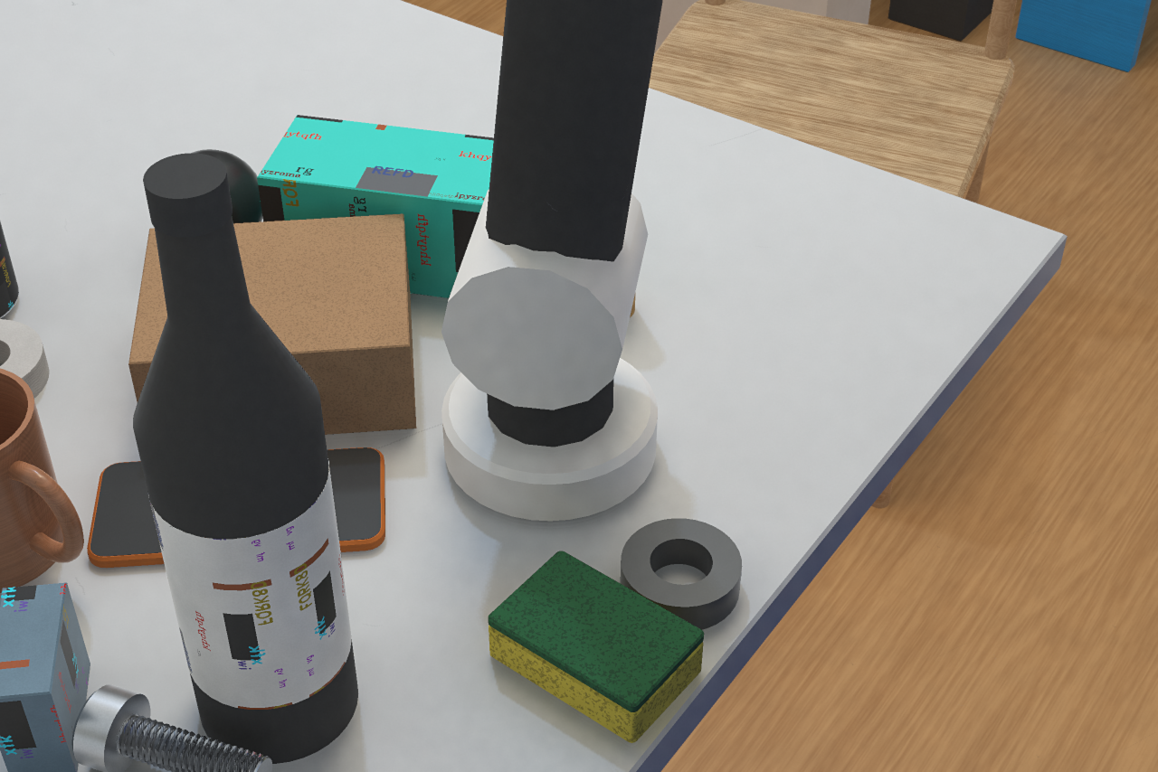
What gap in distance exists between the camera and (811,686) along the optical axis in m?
1.954

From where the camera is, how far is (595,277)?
809mm

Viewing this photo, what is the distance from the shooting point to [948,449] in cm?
226.2

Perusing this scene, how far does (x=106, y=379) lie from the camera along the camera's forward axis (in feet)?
3.233

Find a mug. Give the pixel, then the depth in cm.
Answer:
(28,493), 83.6 cm

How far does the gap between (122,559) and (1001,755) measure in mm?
1281

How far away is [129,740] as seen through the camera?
0.757 metres

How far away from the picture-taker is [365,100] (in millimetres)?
1223

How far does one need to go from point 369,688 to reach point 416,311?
0.296 meters

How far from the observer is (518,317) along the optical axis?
0.817 meters

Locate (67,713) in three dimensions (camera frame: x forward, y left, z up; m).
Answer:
(0.762, 0.233, -0.149)

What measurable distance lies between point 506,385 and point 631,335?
18.6 centimetres

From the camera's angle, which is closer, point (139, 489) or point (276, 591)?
point (276, 591)

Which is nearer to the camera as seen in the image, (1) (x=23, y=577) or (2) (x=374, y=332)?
(1) (x=23, y=577)

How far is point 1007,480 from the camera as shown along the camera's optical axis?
7.274 feet

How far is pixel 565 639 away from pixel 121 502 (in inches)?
10.45

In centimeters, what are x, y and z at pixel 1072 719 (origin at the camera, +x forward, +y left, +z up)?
(191.9, -56.6, -38.3)

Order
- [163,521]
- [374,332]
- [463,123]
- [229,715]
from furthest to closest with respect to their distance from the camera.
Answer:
[463,123]
[374,332]
[229,715]
[163,521]
